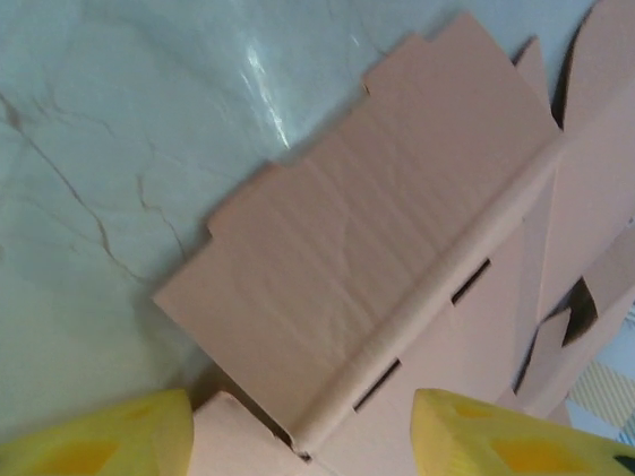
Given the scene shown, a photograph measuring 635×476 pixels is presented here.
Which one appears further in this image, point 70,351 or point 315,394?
point 315,394

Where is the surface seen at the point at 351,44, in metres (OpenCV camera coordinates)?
(0.007, -0.038, 0.089)

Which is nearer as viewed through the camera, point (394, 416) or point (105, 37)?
point (105, 37)

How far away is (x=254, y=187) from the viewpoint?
85 millimetres

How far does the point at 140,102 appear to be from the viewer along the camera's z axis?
0.07m

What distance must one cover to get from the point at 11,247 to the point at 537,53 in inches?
6.00

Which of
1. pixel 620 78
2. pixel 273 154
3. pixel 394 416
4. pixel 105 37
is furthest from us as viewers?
pixel 620 78

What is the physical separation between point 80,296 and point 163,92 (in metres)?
0.04

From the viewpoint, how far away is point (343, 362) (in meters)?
0.10

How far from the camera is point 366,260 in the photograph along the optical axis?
3.82 inches

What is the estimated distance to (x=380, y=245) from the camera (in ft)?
0.32

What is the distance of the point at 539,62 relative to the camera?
148 mm

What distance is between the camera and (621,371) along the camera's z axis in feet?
2.40

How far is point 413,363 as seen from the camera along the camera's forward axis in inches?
5.66

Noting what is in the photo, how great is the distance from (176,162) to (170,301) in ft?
0.08

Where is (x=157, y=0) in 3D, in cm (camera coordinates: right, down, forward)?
(-2.2, -3.3, 6.1)

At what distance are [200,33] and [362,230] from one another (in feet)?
0.17

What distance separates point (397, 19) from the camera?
0.10 m

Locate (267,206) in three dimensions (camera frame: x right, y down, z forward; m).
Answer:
(-0.010, -0.006, 0.087)

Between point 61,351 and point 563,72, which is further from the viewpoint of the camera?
point 563,72

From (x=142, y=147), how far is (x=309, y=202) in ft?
0.12

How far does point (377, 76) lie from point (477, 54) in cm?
3.4

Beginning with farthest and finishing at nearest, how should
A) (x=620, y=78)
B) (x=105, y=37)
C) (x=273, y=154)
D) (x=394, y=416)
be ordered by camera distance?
(x=620, y=78)
(x=394, y=416)
(x=273, y=154)
(x=105, y=37)
